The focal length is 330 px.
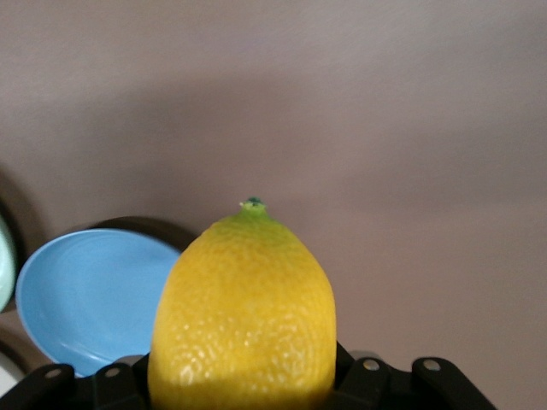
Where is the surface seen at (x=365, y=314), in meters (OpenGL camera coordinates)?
(0.097, -0.118, -0.357)

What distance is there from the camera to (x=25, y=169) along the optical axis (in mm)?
295

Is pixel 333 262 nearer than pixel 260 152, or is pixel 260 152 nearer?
pixel 260 152

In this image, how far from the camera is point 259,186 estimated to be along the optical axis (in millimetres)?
302

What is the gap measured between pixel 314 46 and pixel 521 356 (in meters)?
0.411

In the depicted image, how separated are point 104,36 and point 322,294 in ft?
0.870

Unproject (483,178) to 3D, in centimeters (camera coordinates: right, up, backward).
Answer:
(18.8, 2.5, -29.7)

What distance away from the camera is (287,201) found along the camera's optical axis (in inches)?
12.07

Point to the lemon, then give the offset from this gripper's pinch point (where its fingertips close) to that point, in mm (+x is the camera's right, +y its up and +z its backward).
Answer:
(243,316), offset (2, 31, 77)

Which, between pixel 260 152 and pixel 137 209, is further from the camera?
pixel 137 209

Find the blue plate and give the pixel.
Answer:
[85,295]

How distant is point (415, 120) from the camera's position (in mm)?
278

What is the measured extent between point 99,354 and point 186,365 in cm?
34.5

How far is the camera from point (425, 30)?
0.826 ft

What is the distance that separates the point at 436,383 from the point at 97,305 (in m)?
0.342

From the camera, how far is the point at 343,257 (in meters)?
0.330

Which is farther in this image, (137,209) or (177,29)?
(137,209)

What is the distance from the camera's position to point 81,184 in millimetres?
301

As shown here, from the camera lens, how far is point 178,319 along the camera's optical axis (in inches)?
3.61
